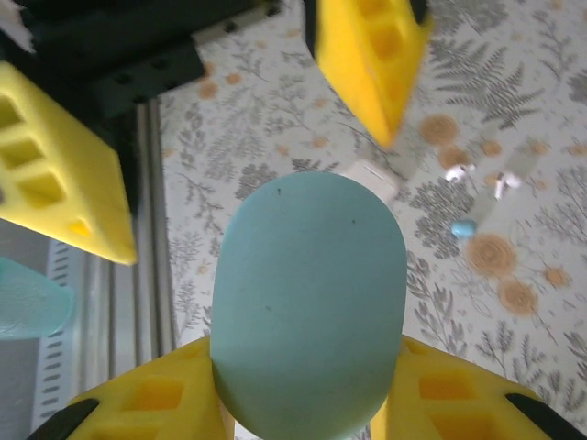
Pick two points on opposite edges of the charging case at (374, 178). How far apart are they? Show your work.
Physical size ≈ 5.4 cm
Endpoints: (352, 164), (397, 193)
Apparent size = √((397 − 352)² + (193 − 164)²) = 54 px
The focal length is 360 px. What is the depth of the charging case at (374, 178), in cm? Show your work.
Distance = focal length × physical size ÷ apparent size = 360 × 5.4 ÷ 54 = 36.0 cm
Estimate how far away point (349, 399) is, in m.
0.065
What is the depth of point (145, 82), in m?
0.149
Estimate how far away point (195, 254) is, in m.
0.387
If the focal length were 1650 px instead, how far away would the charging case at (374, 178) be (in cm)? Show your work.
Distance = focal length × physical size ÷ apparent size = 1650 × 5.4 ÷ 54 = 165.0 cm
